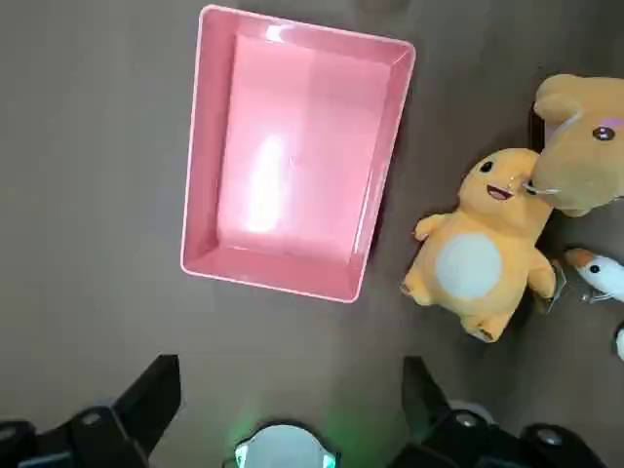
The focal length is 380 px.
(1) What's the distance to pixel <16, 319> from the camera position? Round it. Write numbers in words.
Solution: sixty-five centimetres
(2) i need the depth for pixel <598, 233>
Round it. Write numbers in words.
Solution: fifty-seven centimetres
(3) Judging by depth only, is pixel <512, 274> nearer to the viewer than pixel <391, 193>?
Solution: yes
